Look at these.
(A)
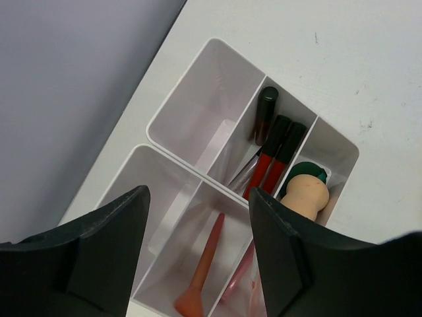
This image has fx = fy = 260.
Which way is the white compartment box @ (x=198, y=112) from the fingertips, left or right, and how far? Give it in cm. left 0.4 centimetres
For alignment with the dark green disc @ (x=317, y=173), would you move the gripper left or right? right
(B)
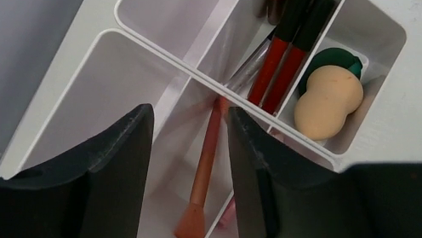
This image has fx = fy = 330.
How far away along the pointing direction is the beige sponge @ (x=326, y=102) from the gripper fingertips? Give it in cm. 4.1 centimetres
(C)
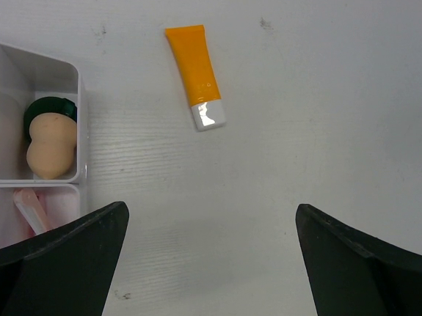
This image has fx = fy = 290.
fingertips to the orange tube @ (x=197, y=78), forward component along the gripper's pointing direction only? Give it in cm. 19.3 centimetres
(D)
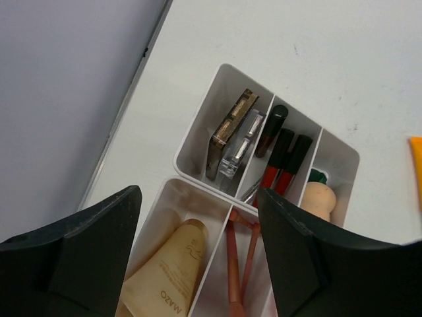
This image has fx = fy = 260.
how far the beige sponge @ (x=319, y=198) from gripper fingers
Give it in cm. 14.1 centimetres
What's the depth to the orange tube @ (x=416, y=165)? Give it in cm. 29.8 centimetres
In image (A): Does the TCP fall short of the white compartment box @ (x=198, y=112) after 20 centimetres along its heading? no
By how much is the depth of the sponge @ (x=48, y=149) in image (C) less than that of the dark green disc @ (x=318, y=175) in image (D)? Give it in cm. 5.3 centimetres
